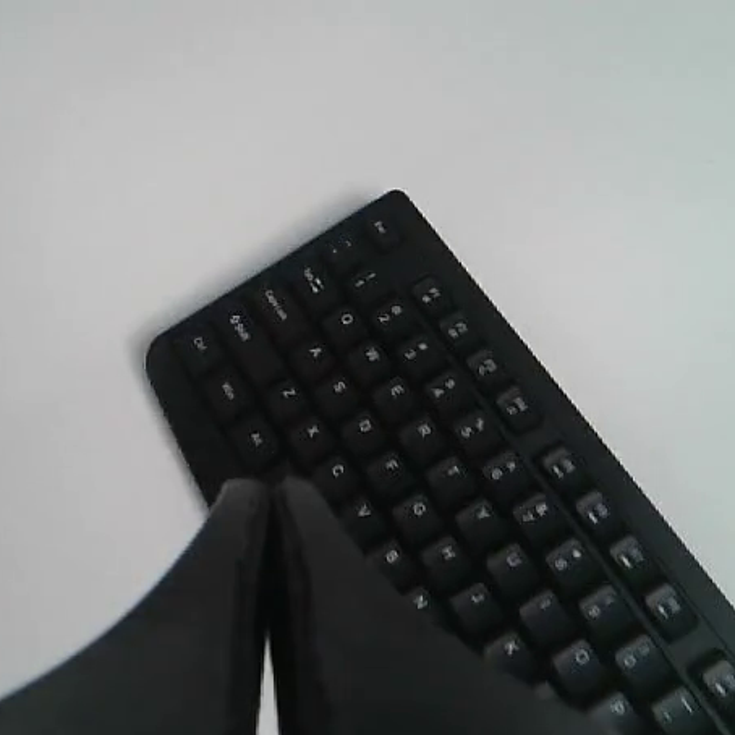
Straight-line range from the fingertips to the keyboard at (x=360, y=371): 0.21 m.
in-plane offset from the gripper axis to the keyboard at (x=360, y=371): 0.04 m right, then 0.04 m down.
